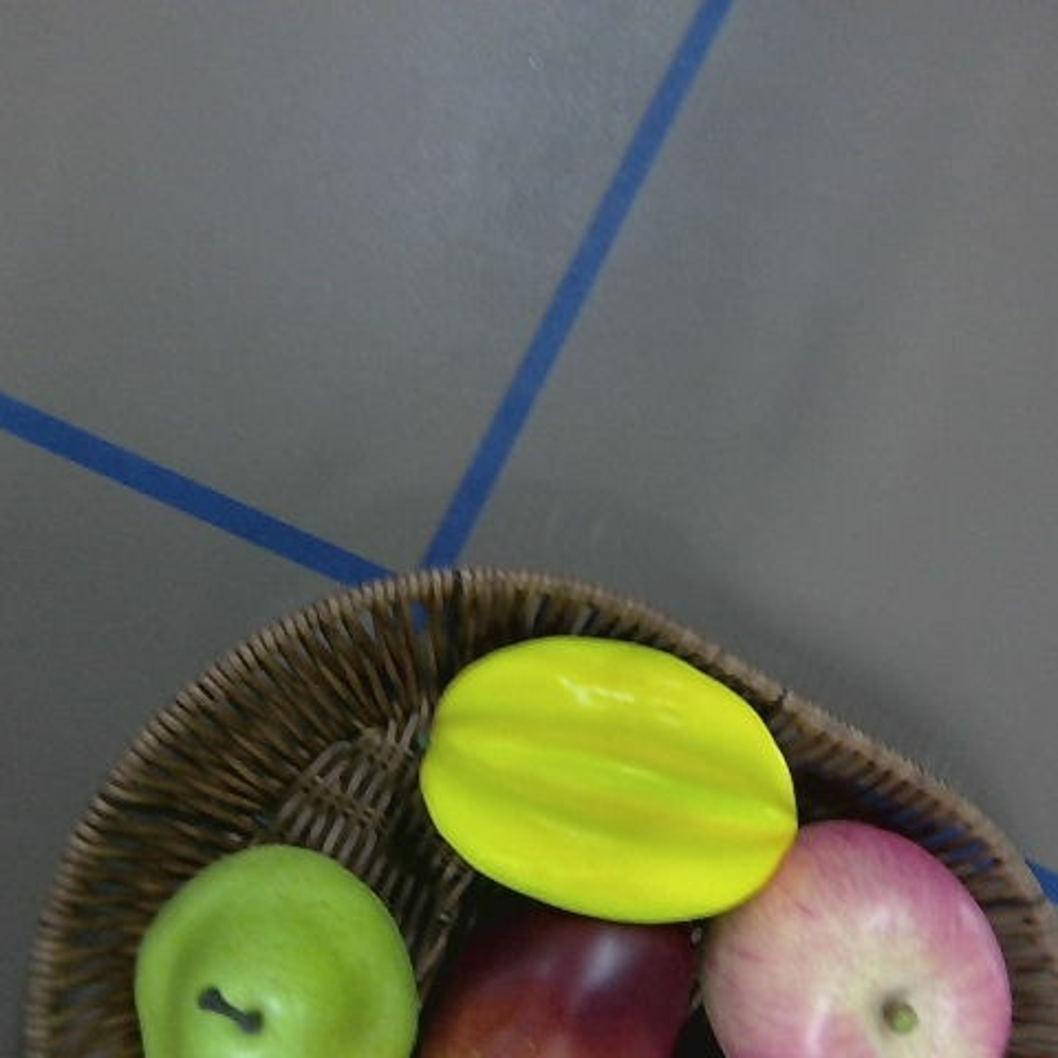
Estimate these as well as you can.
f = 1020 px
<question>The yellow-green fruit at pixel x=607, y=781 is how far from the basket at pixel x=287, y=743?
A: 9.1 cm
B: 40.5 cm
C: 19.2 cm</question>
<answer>A</answer>
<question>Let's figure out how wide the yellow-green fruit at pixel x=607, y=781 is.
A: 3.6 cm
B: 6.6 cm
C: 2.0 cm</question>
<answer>B</answer>
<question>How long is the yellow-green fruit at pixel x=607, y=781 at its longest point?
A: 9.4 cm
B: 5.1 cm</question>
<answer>A</answer>
